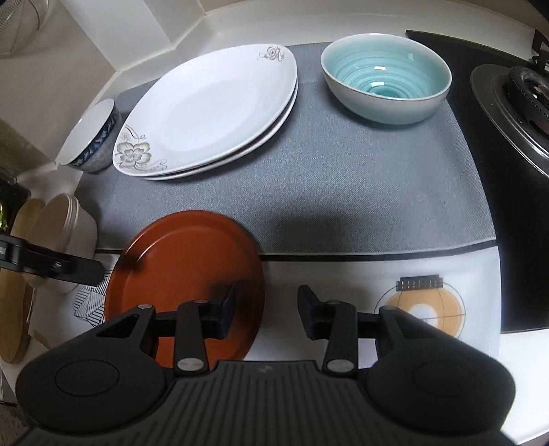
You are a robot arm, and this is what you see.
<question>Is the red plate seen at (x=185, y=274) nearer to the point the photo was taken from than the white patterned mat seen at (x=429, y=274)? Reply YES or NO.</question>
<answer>NO</answer>
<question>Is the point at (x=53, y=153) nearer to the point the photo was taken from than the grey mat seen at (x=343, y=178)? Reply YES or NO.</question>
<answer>NO</answer>
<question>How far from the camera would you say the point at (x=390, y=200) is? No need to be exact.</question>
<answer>17 cm</answer>
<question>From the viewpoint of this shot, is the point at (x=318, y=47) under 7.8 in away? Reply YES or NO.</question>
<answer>NO</answer>
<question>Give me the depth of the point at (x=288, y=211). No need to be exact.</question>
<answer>19 cm</answer>
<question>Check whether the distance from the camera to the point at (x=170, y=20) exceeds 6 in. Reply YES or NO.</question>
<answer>YES</answer>
